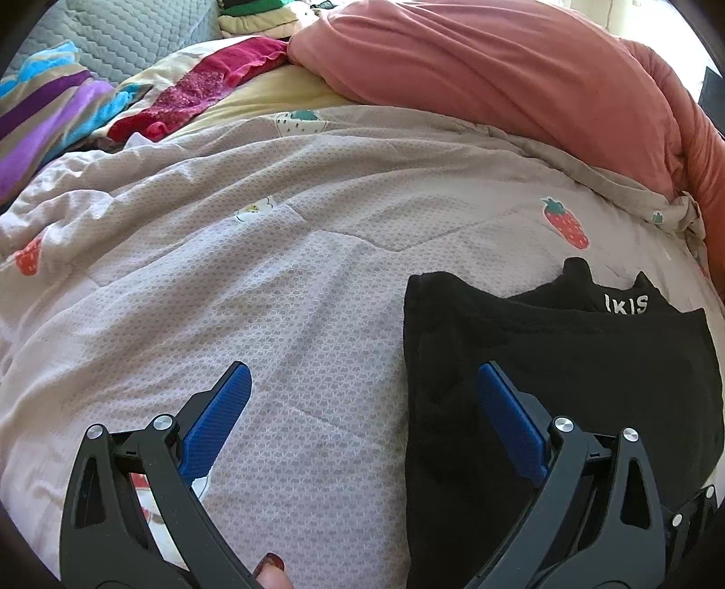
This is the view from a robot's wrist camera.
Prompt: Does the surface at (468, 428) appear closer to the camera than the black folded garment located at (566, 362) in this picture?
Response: Yes.

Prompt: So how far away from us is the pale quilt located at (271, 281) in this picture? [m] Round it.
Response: Around 0.17 m.

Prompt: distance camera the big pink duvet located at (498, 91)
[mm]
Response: Around 257 mm.

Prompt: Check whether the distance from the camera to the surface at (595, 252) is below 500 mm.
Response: Yes.

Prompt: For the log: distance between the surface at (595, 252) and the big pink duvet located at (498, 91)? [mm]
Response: Around 229 mm.

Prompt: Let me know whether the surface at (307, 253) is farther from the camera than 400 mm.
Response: No.

